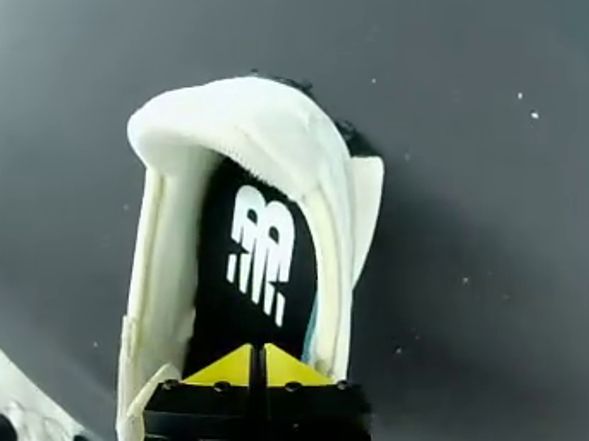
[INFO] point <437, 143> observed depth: 179 mm
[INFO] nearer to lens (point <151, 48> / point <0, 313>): point <151, 48>
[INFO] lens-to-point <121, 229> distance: 217 mm
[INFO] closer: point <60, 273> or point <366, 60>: point <366, 60>
